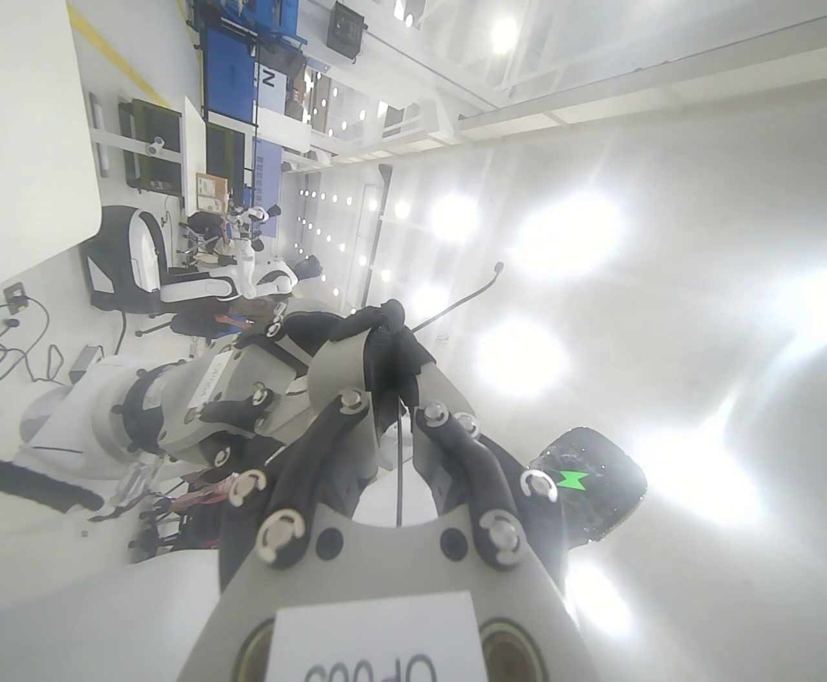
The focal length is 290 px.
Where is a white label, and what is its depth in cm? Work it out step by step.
Pixel: (426, 638)
Edge pixels: (273, 636), (478, 636)
Span in pixels = 478 - 273 = 205 px
Physical span ~ 3.4 cm
Distance from the camera = focal length * physical span / span in pixels = 290 * 3.4 / 205 = 4.8 cm
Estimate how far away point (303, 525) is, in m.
0.061
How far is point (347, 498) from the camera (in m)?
0.085
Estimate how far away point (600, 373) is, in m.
3.312
